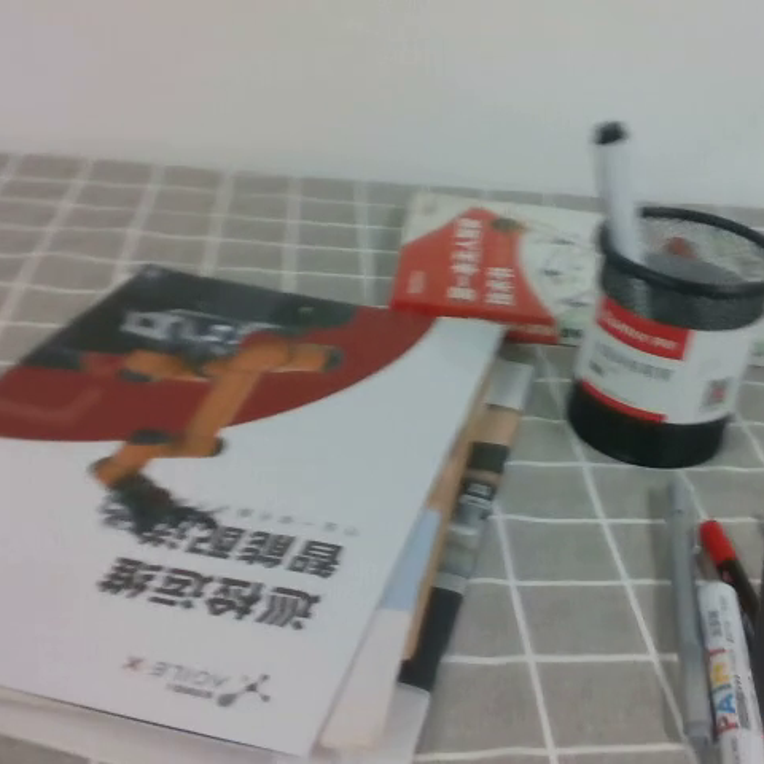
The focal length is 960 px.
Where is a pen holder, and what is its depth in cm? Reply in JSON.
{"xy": [662, 358], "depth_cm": 44.2}
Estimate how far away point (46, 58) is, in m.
0.694
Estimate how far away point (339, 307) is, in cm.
54.6
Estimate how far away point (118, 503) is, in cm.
38.3
